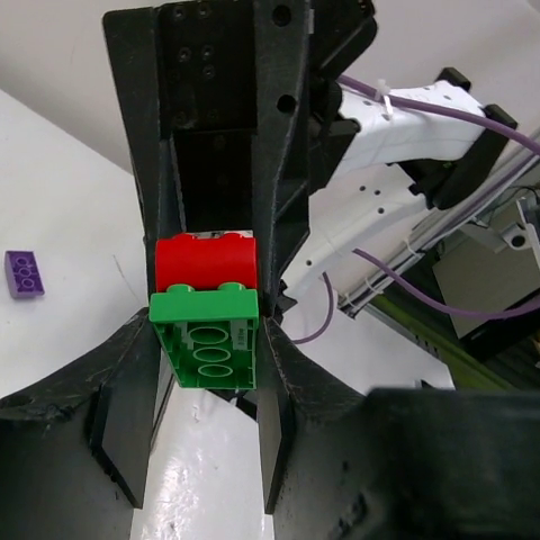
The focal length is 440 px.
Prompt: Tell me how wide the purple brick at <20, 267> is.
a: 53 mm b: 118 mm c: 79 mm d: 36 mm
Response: d: 36 mm

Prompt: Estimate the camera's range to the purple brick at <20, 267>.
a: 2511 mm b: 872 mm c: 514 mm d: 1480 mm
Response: c: 514 mm

